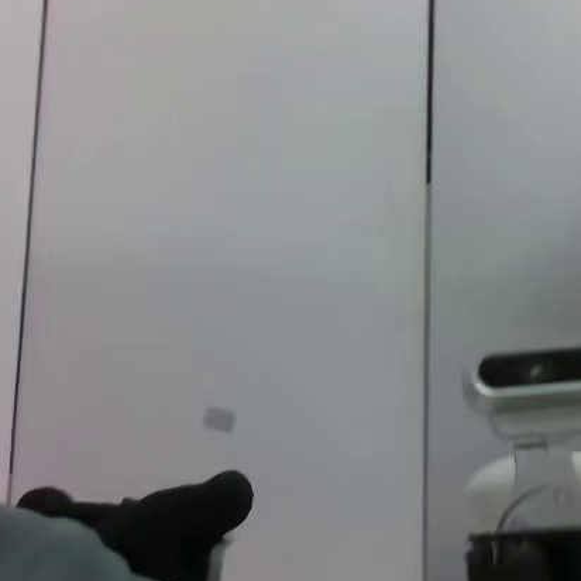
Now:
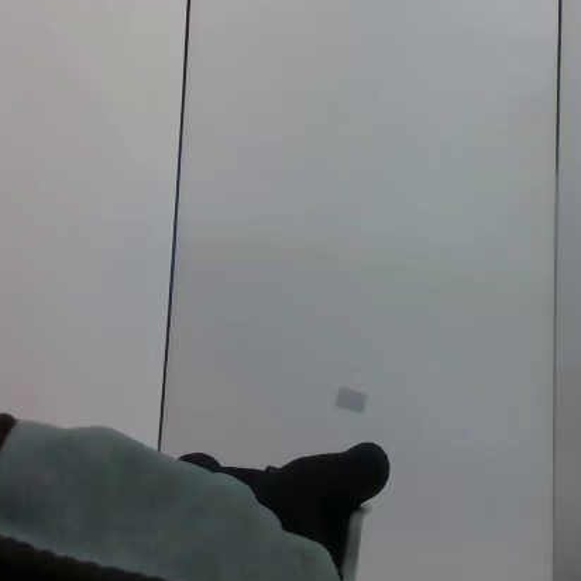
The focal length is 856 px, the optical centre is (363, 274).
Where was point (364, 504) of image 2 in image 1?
[227, 535]
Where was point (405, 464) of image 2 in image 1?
[275, 479]
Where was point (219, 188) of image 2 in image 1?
[76, 201]
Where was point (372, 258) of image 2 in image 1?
[241, 274]
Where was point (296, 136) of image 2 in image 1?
[160, 147]
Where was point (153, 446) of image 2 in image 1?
[5, 477]
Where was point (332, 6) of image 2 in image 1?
[195, 15]
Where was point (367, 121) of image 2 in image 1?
[234, 134]
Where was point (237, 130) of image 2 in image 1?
[96, 141]
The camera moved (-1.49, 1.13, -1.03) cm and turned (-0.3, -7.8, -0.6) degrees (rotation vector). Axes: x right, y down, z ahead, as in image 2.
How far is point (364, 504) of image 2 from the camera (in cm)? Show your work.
In image 1: (227, 535)
Lens distortion: small
Without the rotation = (227, 535) rotated by (0.3, 7.8, 0.6) degrees = (342, 526)
Parallax in x = 342 − 364 = -22 px
Pixels from centre = 342 − 363 = -21 px
Depth = (focal length × move right − pixels from centre × move ahead) / parallax = (856 × (-1.49) − (-21) × (-1.03)) / (-22) = (-1275.44 − 21.63) / (-22) = -1297.07 / (-22) = 59.0 cm
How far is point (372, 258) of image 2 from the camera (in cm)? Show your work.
In image 1: (241, 274)
Lens distortion: small
Without the rotation = (241, 274) rotated by (0.3, 7.8, 0.6) degrees = (358, 269)
Parallax in x = 358 − 372 = -14 px
Pixels from centre = 358 − 363 = -5 px
Depth = (focal length × move right − pixels from centre × move ahead) / parallax = (856 × (-1.49) − (-5) × (-1.03)) / (-14) = (-1275.44 − 5.15) / (-14) = -1280.59 / (-14) = 91.5 cm
